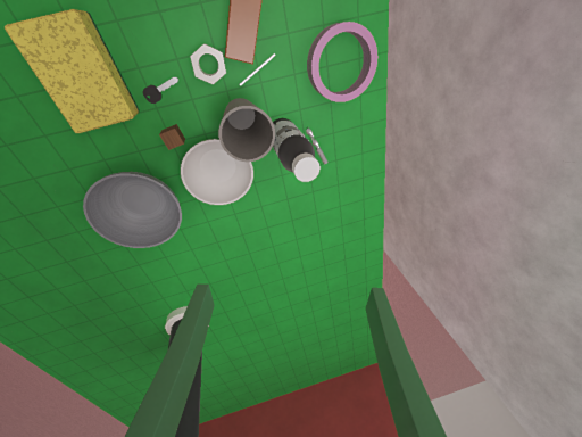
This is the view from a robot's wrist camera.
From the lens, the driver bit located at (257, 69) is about 14.7 inches away.
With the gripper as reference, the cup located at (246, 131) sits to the left.
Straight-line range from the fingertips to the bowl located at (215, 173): 13.4 inches.
